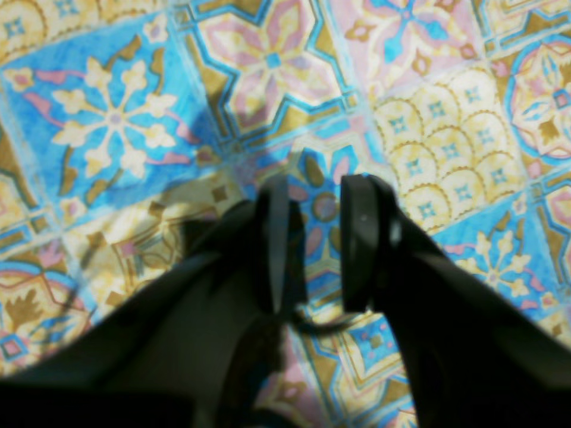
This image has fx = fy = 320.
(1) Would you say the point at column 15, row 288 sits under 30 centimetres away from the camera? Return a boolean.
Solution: True
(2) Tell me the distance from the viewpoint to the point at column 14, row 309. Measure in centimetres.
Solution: The point at column 14, row 309 sits about 17.5 centimetres away.
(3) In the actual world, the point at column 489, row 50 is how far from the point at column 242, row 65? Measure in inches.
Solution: They're about 6.2 inches apart.
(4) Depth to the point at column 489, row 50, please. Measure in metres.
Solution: About 0.197 metres from the camera.
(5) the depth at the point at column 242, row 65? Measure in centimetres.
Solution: The depth is 18.4 centimetres.
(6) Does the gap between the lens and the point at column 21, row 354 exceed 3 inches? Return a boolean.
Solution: True
